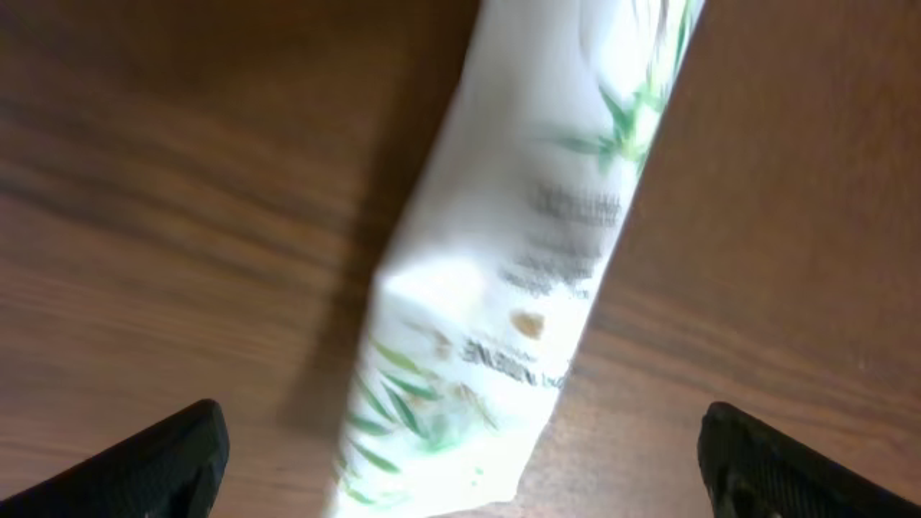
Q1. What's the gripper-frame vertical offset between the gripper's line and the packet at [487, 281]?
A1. up: 0.014 m

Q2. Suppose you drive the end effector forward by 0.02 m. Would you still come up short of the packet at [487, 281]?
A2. yes

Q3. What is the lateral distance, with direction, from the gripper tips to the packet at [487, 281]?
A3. right: 0.008 m

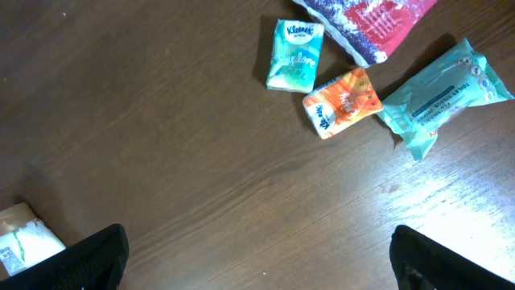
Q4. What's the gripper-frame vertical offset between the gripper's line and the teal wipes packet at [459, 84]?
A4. up: 0.016 m

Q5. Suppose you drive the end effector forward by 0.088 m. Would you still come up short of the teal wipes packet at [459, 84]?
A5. yes

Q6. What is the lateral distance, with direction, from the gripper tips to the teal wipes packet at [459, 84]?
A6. right: 0.211 m

